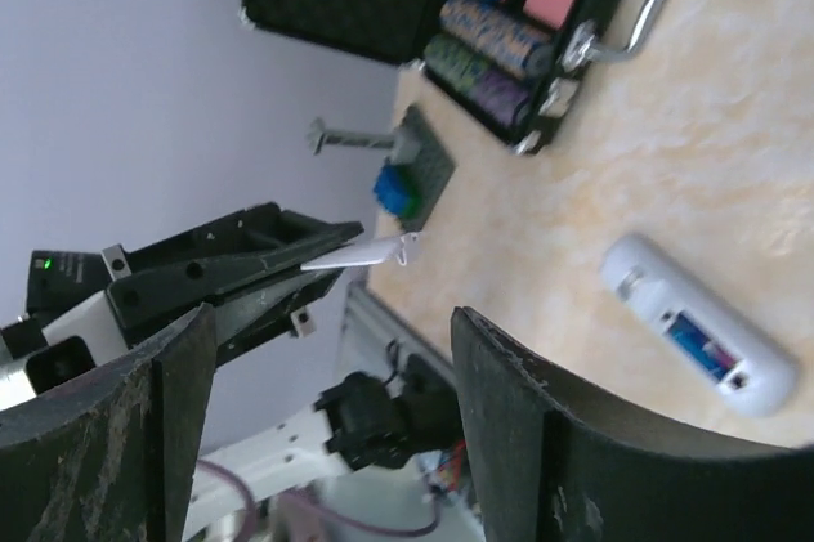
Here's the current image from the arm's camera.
- how far in front of the tool tip is the white remote control at (736, 355), along the approach
Report lengths in cm. Just the number.
= 7.8
- so is the white remote control at (736, 355) left of the tool tip or what
= No.
